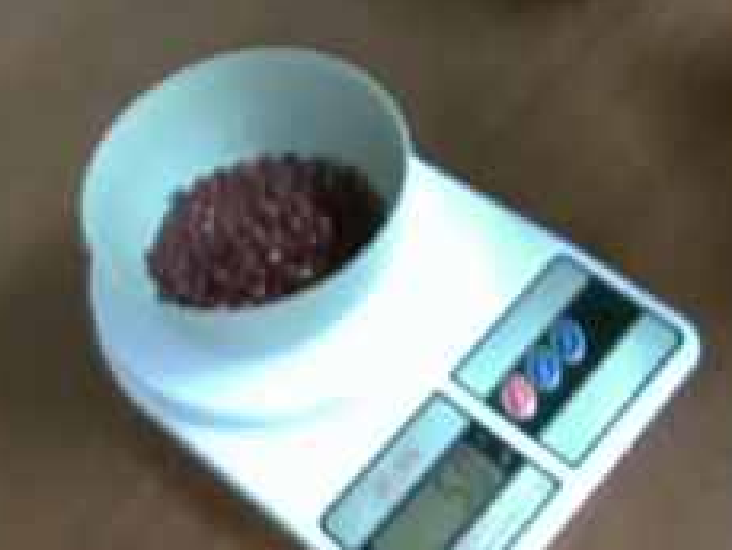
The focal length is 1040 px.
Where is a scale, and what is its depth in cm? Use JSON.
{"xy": [423, 436], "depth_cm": 37.4}
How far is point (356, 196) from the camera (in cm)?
39.5
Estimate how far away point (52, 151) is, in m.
0.526
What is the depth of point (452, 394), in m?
0.379
